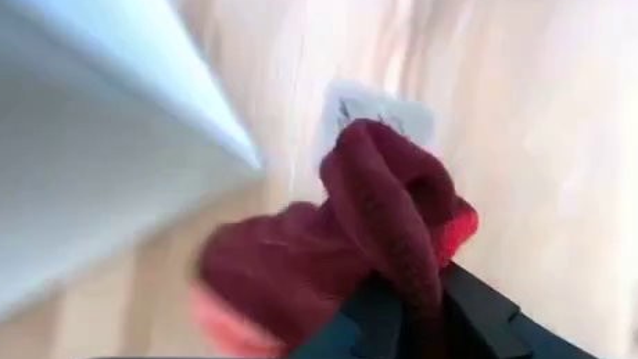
The dark red sock at [383, 209] is how far from pixel [597, 129]?
=> Around 159 mm, point to point.
Pixel [344, 4] is how far from pixel [193, 251]?
=> Around 132 mm, point to point.
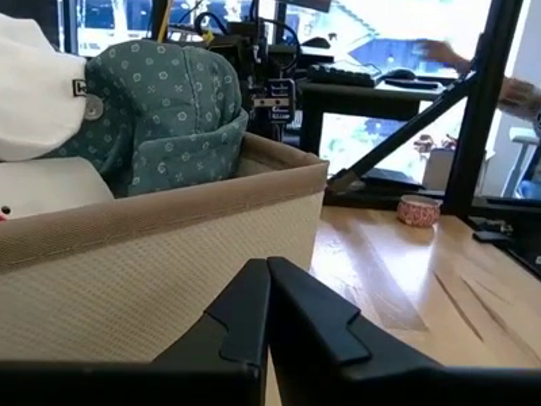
Pixel [484, 355] is how far from pixel [491, 53]?
=> Around 498 mm, point to point.
Pixel [240, 26] is how far from pixel [252, 37]?
=> Around 21 mm, point to point.
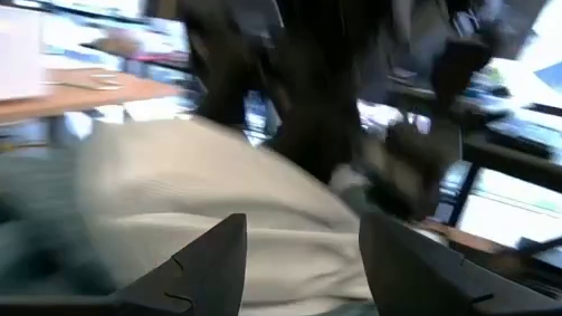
Pixel [136, 61] is how far from pixel [203, 254]?
=> Around 2543 mm, point to point.
Pixel [168, 98] is how far from pixel [22, 13]?
=> Around 591 mm, point to point.
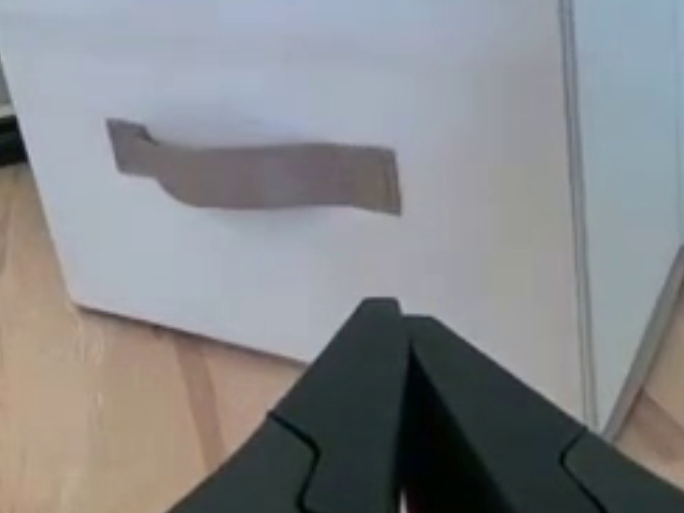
Pixel [517, 68] is how far from pixel [433, 377]?
=> Around 212 mm, point to point.
Pixel [267, 12] is how far from pixel [304, 127]?
=> Around 45 mm, point to point.
